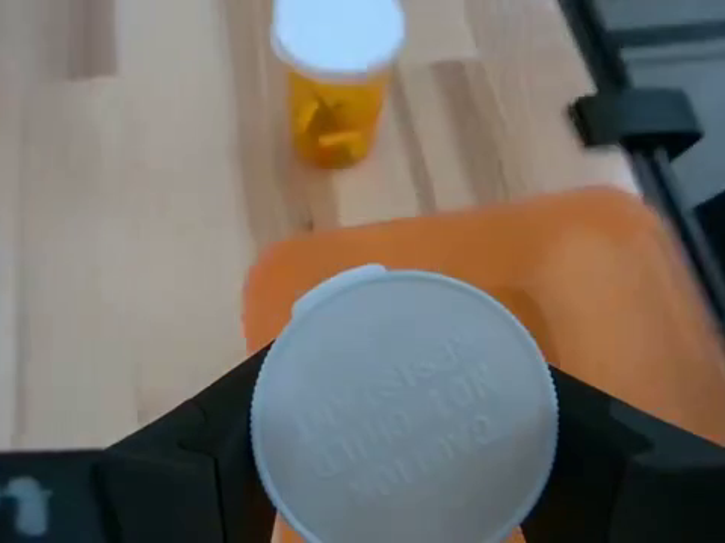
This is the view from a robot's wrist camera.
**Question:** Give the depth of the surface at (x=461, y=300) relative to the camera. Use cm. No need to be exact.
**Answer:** About 7 cm

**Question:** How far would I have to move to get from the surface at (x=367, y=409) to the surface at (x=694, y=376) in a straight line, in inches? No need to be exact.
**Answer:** About 8 in

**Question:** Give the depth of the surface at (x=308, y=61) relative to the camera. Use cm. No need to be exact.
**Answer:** About 17 cm

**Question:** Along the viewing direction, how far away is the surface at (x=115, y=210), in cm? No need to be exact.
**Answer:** About 21 cm

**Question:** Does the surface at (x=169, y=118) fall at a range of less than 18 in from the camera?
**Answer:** Yes

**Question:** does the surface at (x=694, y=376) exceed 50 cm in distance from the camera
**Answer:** No

